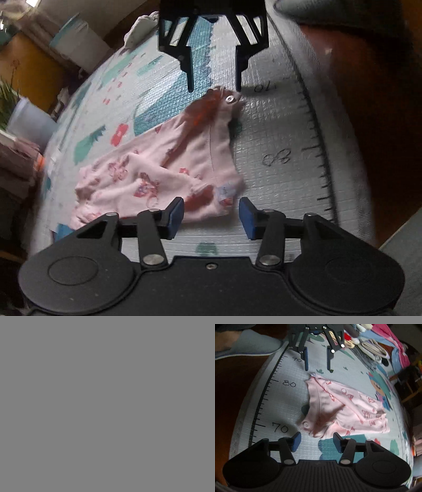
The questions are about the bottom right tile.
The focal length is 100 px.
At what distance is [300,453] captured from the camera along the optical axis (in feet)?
0.489

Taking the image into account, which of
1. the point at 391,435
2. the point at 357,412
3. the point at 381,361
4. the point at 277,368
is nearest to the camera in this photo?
the point at 277,368

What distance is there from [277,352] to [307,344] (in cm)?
14.9

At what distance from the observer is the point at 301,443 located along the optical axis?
157mm

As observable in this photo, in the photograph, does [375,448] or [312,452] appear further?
[312,452]

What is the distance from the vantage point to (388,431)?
32.5 cm

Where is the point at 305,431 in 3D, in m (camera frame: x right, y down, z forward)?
(-0.023, 0.036, 0.169)

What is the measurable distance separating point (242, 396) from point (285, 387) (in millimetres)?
90

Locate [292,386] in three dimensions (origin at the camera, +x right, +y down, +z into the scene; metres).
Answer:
(-0.054, -0.053, 0.194)

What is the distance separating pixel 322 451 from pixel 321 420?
2.40 inches

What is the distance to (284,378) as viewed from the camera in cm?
19.1

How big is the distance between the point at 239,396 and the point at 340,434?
0.212 metres

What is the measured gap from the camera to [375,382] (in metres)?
0.517

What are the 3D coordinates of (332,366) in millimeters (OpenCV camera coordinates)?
(50, -155, 307)

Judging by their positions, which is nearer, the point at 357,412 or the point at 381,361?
the point at 357,412

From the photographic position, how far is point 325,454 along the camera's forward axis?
0.170 m

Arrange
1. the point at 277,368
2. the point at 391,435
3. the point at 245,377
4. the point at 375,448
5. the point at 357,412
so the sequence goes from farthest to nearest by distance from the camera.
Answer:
the point at 391,435, the point at 357,412, the point at 277,368, the point at 245,377, the point at 375,448

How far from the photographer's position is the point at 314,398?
208 mm

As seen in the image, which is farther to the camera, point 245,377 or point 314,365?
point 314,365

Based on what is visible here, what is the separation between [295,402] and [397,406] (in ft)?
2.906

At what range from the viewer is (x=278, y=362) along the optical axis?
0.201m

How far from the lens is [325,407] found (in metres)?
0.210

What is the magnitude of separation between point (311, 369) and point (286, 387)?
100 millimetres
